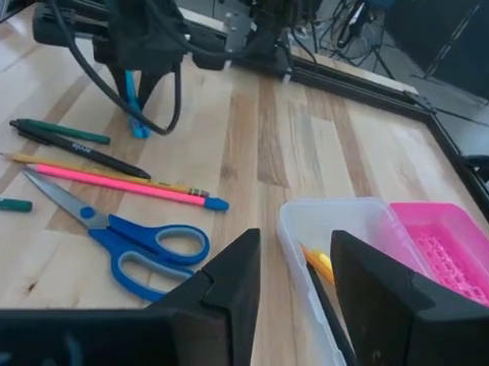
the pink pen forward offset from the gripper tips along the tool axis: 20.7 centimeters
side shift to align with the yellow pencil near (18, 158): left: 23.5 centimeters
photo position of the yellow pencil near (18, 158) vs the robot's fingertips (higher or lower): higher
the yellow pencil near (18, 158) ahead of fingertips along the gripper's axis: 19.1 centimeters
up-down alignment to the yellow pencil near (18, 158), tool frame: down: 2.6 centimeters
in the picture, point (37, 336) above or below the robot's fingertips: below
